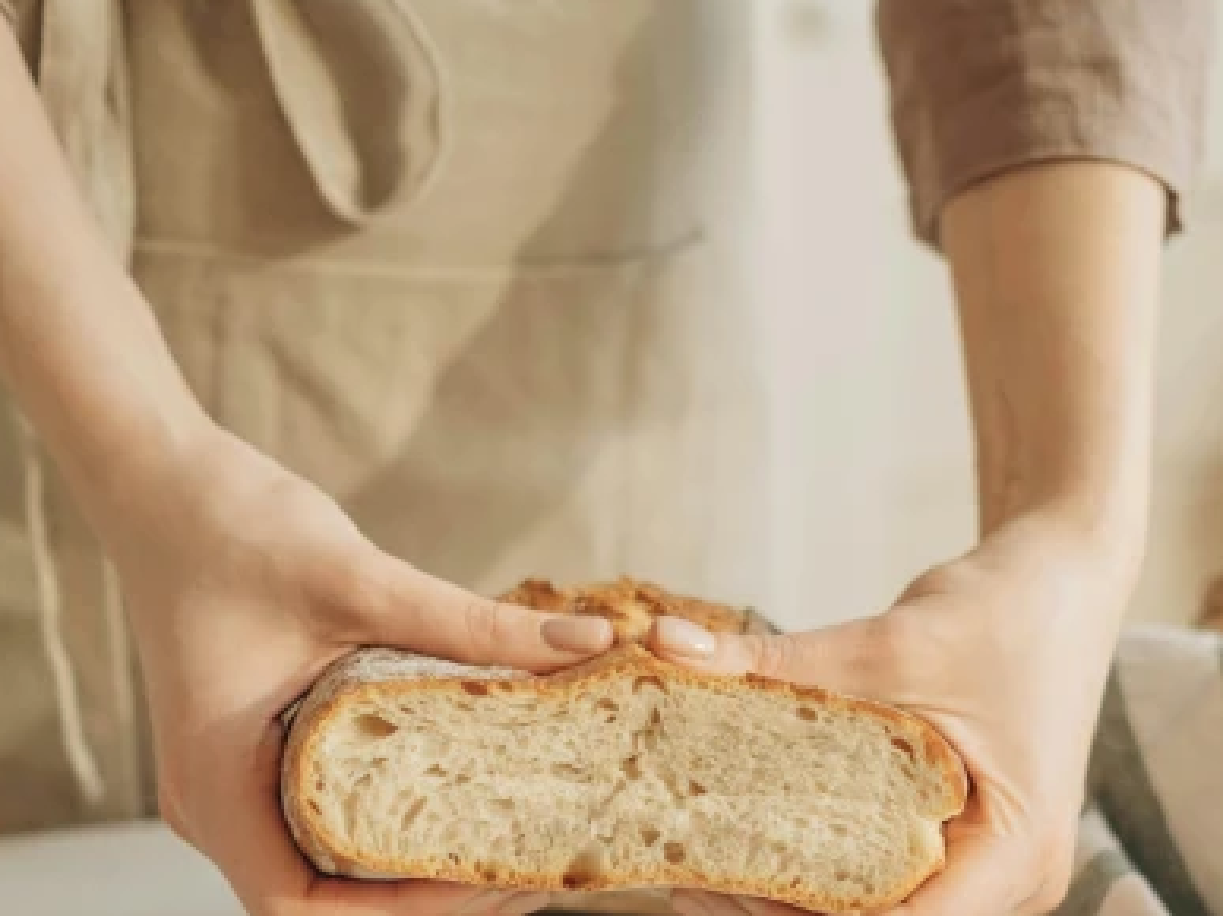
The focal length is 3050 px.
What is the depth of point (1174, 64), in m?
1.04
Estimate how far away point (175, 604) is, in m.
0.90
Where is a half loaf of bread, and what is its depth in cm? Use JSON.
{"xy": [617, 772], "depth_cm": 89.9}
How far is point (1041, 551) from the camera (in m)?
0.95
